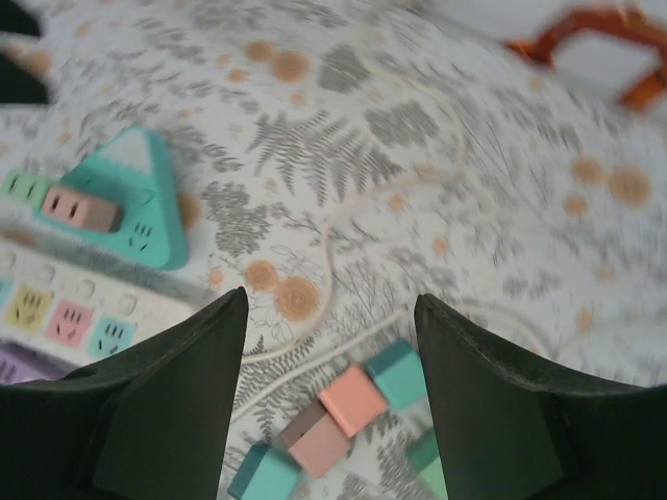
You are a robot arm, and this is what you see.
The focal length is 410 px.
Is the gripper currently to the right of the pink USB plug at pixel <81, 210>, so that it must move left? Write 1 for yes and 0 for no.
1
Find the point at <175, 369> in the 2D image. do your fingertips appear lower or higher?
Higher.
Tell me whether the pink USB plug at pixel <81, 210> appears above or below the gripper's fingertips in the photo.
Above.
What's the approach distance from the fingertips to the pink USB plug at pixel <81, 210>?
About 14.9 centimetres.
